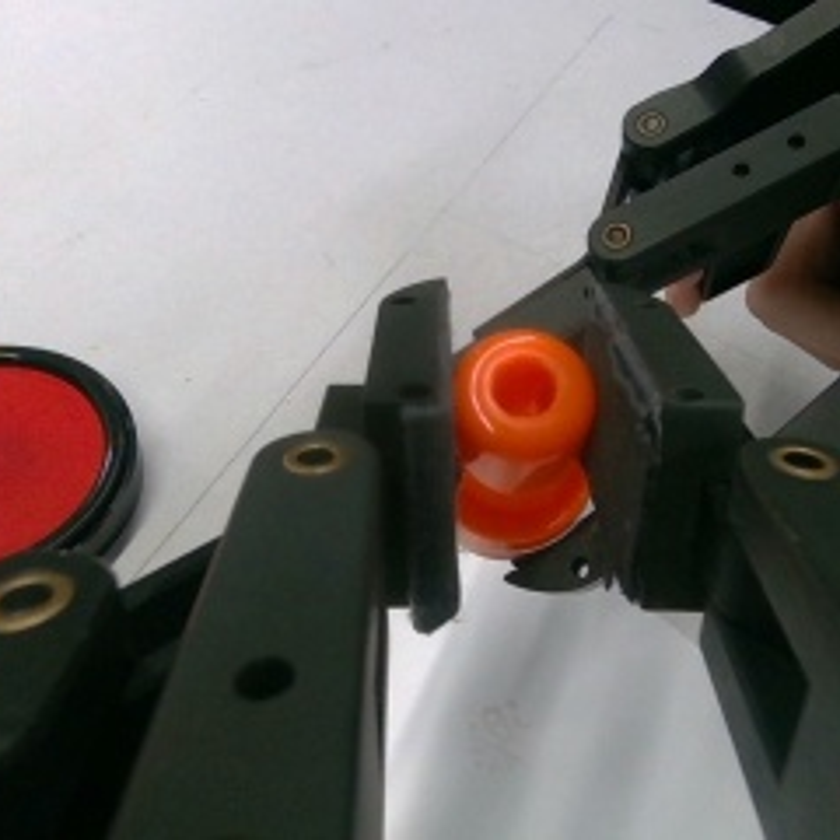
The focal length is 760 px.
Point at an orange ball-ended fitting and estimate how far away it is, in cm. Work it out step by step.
Pixel: (523, 383)
Edges: (525, 330), (525, 551)
Size in the image = 551 − 330 = 221 px
Actual size ≈ 3.3 cm
Distance from the camera = focal length × actual size / size in the image = 760 × 3.3 / 221 = 11.3 cm
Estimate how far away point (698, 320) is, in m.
0.261
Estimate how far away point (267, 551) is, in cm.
6.5
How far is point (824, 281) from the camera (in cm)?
17.0
